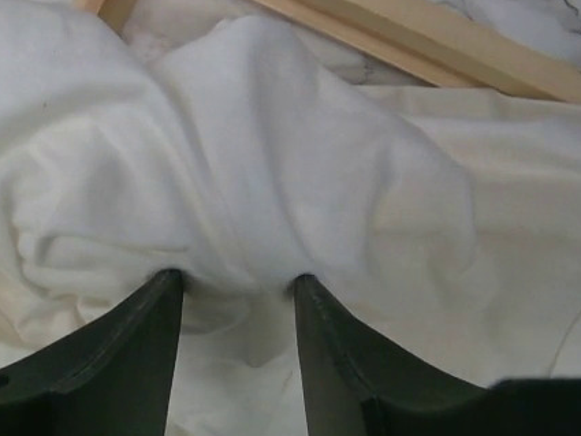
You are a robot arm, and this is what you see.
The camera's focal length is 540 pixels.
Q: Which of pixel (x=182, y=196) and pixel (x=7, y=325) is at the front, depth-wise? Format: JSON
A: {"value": "pixel (x=182, y=196)"}
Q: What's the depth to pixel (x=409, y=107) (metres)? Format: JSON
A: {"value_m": 0.201}
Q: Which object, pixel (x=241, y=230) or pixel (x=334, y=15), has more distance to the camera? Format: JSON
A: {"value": "pixel (x=334, y=15)"}
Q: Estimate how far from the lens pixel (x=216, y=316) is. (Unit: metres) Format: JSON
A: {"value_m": 0.172}
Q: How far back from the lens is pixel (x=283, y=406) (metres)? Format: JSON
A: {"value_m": 0.193}
